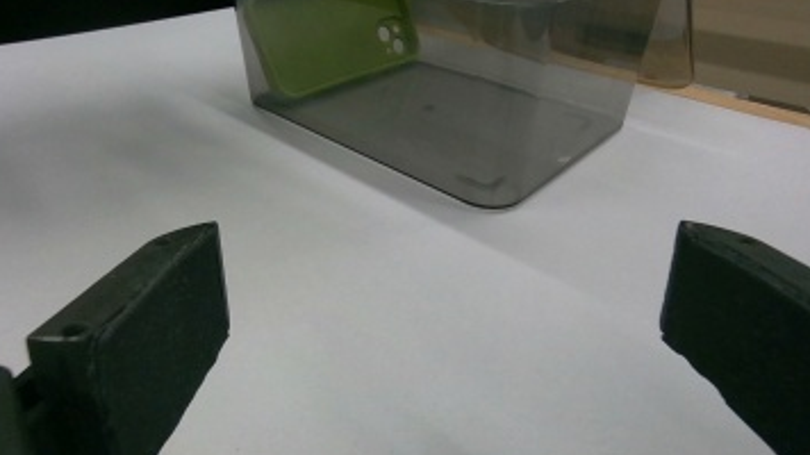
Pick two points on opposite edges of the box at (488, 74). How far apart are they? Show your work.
Actual size ~ 25.1 cm
Edges: (244, 51), (631, 89)
Size in the image = sqrt((631 - 244)**2 + (89 - 51)**2) = 389 px
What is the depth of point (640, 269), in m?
0.213
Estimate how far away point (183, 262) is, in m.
0.076
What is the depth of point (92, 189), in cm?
26.3
